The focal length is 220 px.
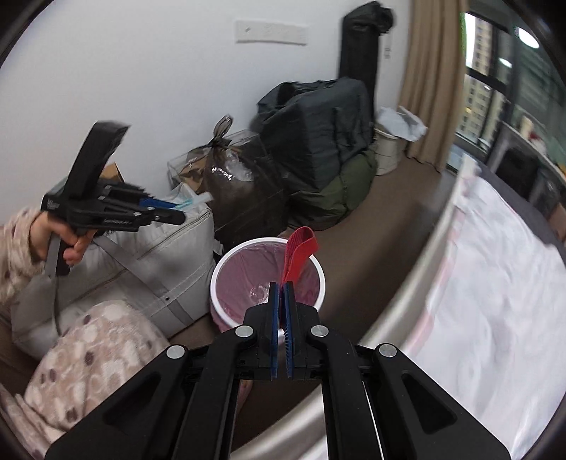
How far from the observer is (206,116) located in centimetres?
61.5

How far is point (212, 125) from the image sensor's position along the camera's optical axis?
0.649 meters

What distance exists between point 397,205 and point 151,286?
1237 millimetres

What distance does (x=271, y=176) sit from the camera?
742 millimetres

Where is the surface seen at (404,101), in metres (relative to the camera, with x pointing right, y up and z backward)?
(1.094, 1.182, -1.388)

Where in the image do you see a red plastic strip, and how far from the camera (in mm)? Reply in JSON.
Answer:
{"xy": [296, 255], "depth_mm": 147}

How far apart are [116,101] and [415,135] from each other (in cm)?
150.6

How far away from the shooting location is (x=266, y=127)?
659 mm

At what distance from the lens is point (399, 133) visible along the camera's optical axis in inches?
43.42

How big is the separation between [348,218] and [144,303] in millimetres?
930

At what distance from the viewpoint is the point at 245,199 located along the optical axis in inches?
26.28

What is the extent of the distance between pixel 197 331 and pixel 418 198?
1.409 meters

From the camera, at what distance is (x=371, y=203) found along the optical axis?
1124mm

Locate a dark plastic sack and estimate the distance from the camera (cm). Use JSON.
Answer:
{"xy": [240, 197], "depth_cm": 64.8}

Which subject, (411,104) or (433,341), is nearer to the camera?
(433,341)

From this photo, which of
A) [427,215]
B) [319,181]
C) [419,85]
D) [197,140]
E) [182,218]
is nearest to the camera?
[182,218]

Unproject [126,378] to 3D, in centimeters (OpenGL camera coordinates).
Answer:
(-18.5, -17.3, -17.4)

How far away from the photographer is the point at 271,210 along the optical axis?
0.797 metres

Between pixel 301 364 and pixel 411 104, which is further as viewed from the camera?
pixel 411 104
